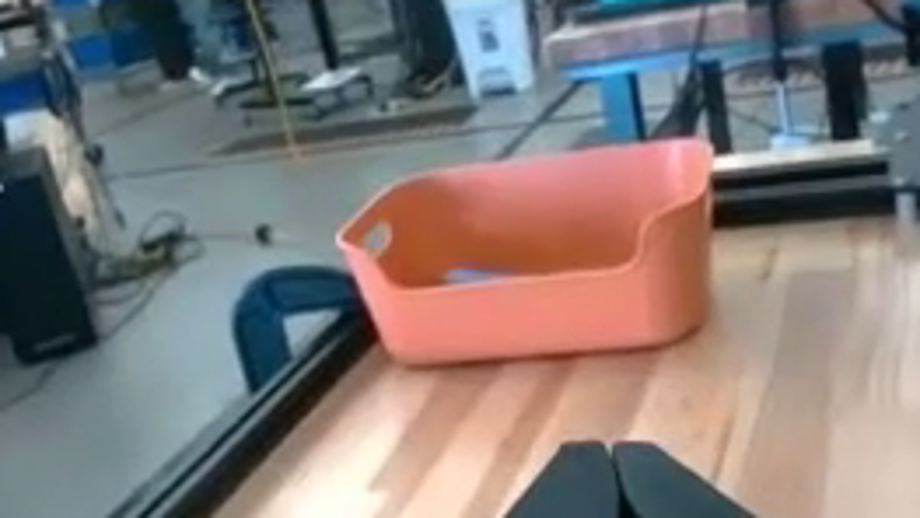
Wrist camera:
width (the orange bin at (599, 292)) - 189 millimetres
